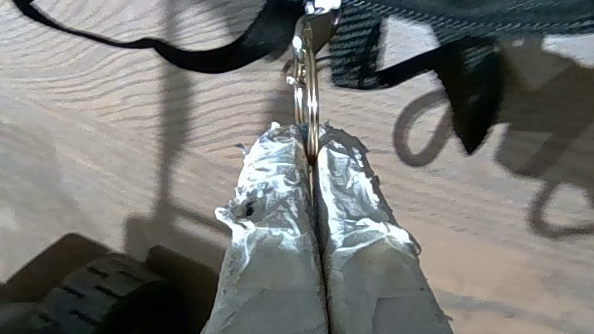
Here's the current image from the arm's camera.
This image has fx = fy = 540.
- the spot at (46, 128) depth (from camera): 450 mm
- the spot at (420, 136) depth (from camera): 295 mm
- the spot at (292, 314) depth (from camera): 77 mm
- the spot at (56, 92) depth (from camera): 424 mm
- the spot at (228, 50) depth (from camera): 329 mm
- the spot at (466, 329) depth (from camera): 326 mm
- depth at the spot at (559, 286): 290 mm
